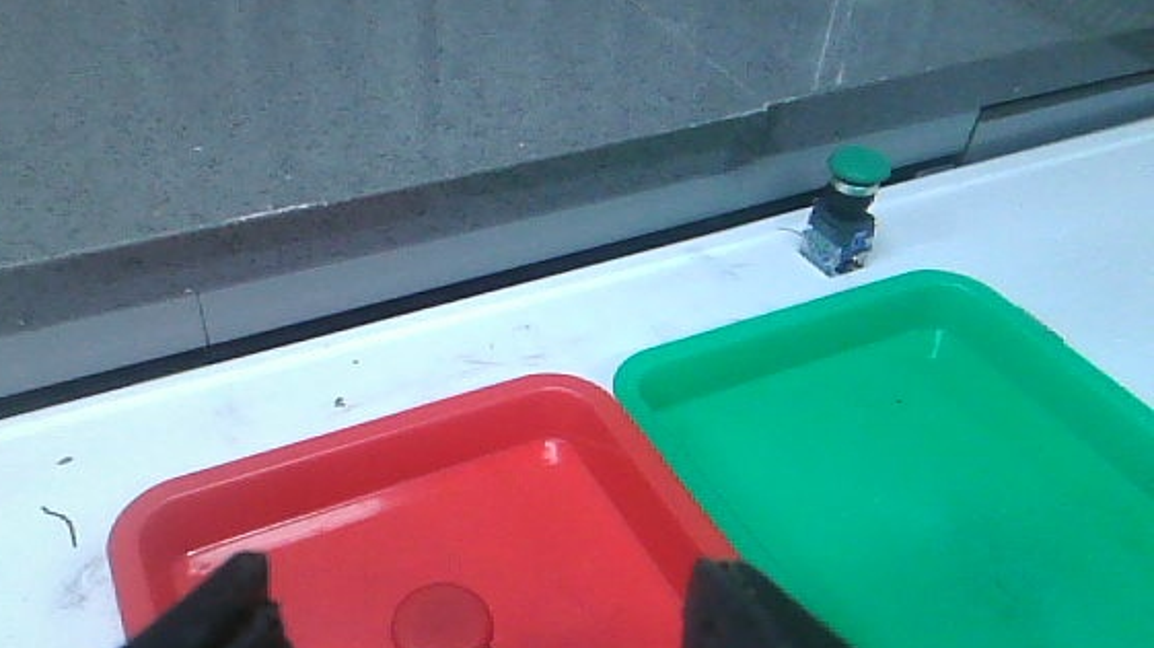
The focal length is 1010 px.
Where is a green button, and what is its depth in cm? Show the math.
Location: (854, 163)
Endpoints: (830, 166), (889, 166)
Size in the image = 889 - 830 = 59 px
Real size ≈ 3.7 cm
Depth = focal length · real size / size in the image = 1010 · 3.7 / 59 = 63.3 cm
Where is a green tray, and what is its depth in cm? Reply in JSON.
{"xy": [895, 441], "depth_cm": 56.2}
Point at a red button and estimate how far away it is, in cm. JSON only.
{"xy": [443, 620], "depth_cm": 37.5}
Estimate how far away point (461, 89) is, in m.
0.658
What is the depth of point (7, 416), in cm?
56.5
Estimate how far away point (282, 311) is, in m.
0.605
